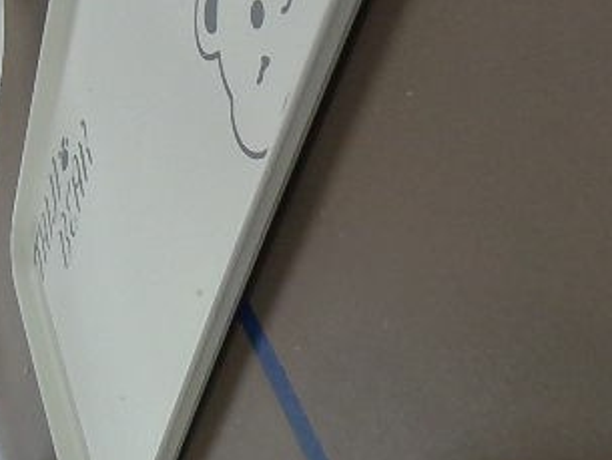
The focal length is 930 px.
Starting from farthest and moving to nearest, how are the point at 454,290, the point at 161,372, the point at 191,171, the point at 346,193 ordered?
1. the point at 161,372
2. the point at 191,171
3. the point at 346,193
4. the point at 454,290

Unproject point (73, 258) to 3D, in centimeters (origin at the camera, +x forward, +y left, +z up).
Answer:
(51.0, 12.8, -1.6)

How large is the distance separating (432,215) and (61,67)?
352 millimetres

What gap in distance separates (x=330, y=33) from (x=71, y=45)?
294 millimetres

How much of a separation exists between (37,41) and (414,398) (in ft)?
1.407

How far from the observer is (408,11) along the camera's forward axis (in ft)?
0.803

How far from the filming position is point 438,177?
0.760 feet

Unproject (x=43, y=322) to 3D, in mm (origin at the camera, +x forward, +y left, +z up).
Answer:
(557, 159, -56)

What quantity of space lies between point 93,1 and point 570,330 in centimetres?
36.2

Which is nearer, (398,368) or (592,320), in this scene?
(592,320)

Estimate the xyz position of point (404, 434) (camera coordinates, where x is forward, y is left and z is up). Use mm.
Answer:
(240, -26, -54)

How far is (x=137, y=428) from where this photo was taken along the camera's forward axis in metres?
0.416

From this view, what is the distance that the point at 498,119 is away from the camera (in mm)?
212

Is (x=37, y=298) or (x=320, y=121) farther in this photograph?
(x=37, y=298)

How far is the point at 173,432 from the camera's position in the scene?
14.11 inches

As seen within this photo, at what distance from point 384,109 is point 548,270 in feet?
0.248

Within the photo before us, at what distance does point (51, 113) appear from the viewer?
0.546 meters

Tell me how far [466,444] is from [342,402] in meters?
0.057

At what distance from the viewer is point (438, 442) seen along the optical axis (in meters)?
0.228

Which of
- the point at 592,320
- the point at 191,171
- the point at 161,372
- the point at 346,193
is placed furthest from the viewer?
the point at 161,372

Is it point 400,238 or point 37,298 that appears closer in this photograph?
point 400,238

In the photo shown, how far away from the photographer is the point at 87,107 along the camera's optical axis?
48.9cm

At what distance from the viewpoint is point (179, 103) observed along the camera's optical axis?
14.83 inches
